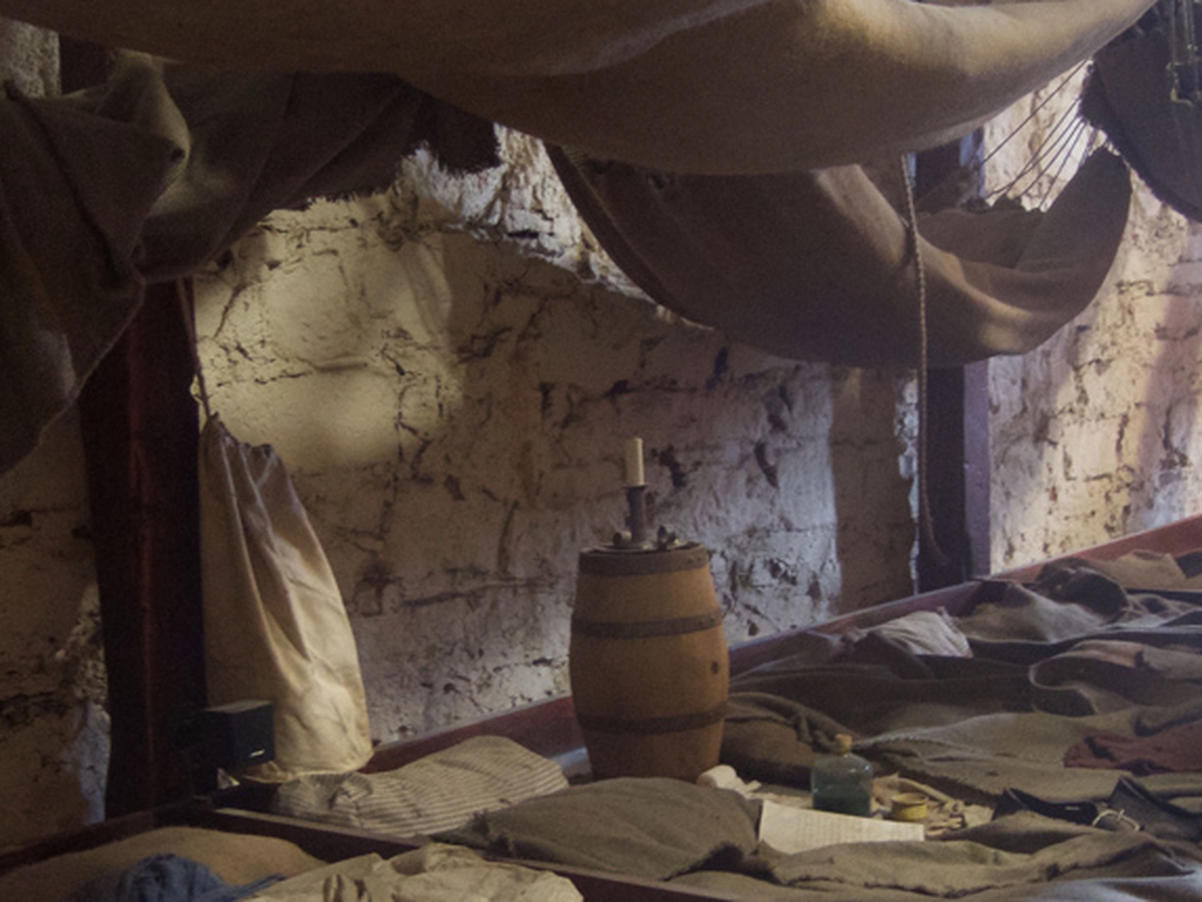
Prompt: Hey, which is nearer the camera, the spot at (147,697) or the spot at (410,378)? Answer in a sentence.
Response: For the spot at (147,697) versus the spot at (410,378), closer to the camera is the spot at (147,697).

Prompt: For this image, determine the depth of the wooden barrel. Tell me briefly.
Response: The scene depth at the wooden barrel is 3.59 m.

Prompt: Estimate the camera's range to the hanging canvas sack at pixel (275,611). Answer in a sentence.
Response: From the viewpoint of this photo, the hanging canvas sack at pixel (275,611) is 3.49 m away.

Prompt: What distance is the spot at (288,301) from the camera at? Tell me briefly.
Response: The scene depth at the spot at (288,301) is 3.95 m.

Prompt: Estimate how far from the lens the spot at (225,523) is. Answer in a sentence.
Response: Looking through the camera, the spot at (225,523) is about 3.48 m away.

